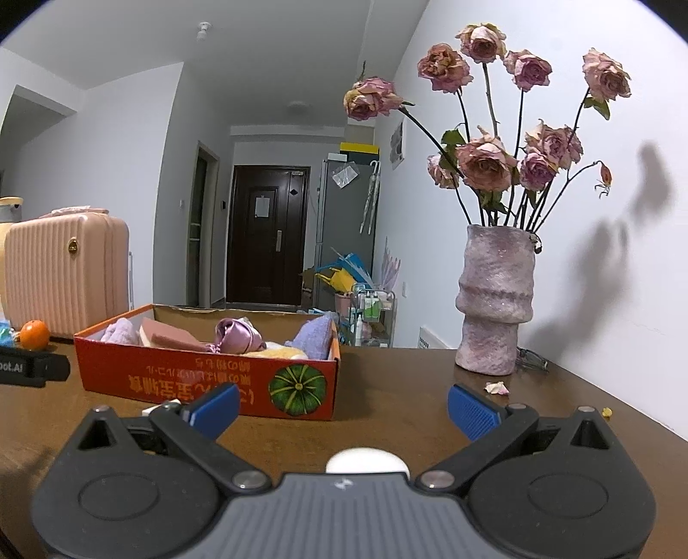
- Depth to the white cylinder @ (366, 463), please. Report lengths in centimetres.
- 20.8 cm
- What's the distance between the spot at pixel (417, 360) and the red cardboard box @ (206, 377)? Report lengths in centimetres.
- 36.5 cm
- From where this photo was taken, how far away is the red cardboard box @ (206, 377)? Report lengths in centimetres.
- 30.6 cm
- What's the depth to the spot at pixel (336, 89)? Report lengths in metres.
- 2.921 m
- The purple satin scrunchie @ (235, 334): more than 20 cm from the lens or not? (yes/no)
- yes
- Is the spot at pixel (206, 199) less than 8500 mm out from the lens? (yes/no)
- yes
